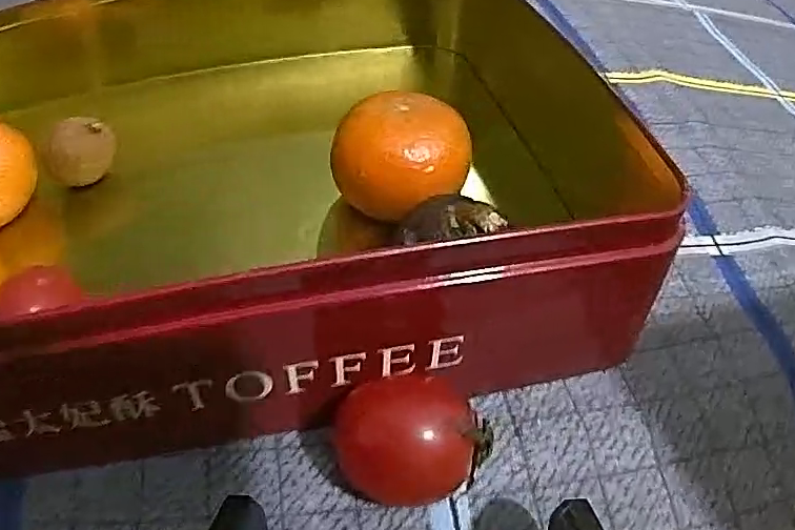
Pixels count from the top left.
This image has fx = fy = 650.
Suppose the image is mirrored top-to-bottom; is the small brown fruit located at (82, 145) then positioned higher in it than the round red tomato located at (409, 440)?
a. yes
b. no
Answer: b
Which side of the small brown fruit located at (82, 145) would you tap to send it toward the middle of the picture, right or left?
a. left
b. right
Answer: a
If the small brown fruit located at (82, 145) were moved halfway toward the round red tomato located at (409, 440), would it then be left of the round red tomato located at (409, 440) in the camera's view?
a. no
b. yes
Answer: b
If this photo were rotated 180 degrees, which would then sit nearer the bottom edge, the small brown fruit located at (82, 145) or the round red tomato located at (409, 440)?
a. the round red tomato
b. the small brown fruit
Answer: b
